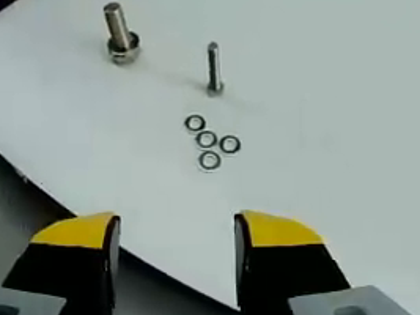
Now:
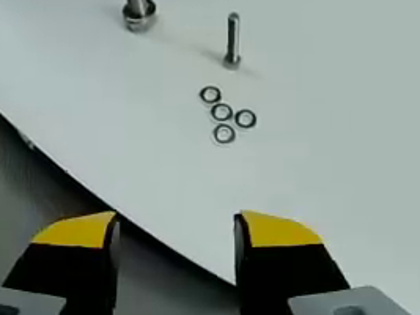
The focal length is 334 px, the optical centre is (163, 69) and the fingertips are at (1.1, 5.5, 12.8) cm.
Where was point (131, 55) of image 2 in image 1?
[116, 88]
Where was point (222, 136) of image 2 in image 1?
[208, 163]
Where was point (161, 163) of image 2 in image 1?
[150, 191]
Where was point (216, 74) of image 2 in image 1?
[199, 103]
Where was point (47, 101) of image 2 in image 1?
[38, 135]
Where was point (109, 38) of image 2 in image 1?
[94, 72]
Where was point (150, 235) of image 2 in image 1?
[144, 262]
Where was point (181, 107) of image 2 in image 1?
[166, 137]
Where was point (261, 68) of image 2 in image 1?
[245, 93]
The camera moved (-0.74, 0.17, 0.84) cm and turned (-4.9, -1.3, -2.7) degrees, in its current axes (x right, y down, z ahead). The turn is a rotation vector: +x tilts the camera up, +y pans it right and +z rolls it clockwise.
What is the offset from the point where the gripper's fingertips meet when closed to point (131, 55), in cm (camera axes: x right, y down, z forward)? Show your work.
In image 1: (116, 88)
Lens distortion: small
Without the rotation = (116, 88) rotated by (4.9, 1.3, 2.7) degrees = (124, 57)
Shift in x = 124 - 131 = -7 px, too small to triangulate
Estimated depth ≈ 32.8 cm
Right of the camera = (x - centre x) · depth / focal length = (131 - 163) · 32.8 / 334 = -3.1 cm
Down from the camera = (y - centre y) · depth / focal length = (55 - 69) · 32.8 / 334 = -1.4 cm
Offset = (right, down, depth) - fingertips = (-3.1, -1.4, 32.8) - (1.1, 5.5, 12.8) = (-4.2, -6.9, 20.0) cm
Would the fingertips close on that exact spot? no
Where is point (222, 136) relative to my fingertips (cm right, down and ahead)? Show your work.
In image 1: (208, 163)
Lens distortion: too large to triangulate
Estimated depth ≈ 26.1 cm
Right of the camera ≈ 4.8 cm
Down from the camera ≈ 5.4 cm
Offset = (right, down, depth) - fingertips = (4.8, 5.4, 26.1) - (1.1, 5.5, 12.8) = (3.7, -0.1, 13.3) cm
Would the fingertips close on that exact spot? no
